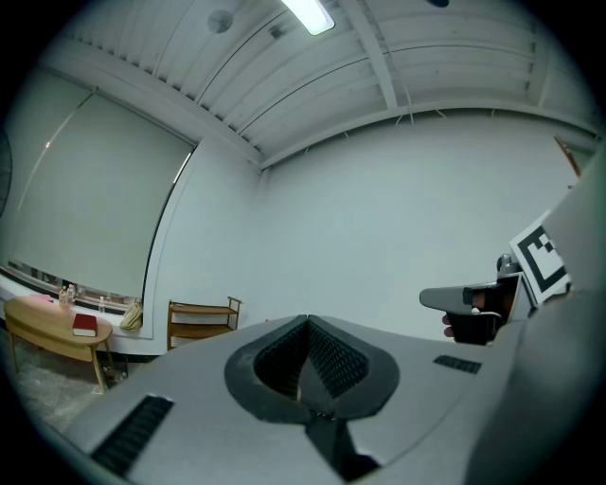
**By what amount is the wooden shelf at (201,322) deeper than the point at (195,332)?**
roughly 0.19 meters

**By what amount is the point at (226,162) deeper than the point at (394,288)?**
roughly 0.79 meters

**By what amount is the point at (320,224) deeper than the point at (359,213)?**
roughly 0.18 meters

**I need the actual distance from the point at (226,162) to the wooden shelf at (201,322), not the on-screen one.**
roughly 2.04 meters

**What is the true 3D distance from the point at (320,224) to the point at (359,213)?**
roughly 0.37 meters

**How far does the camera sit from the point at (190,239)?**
roughly 1.31 meters

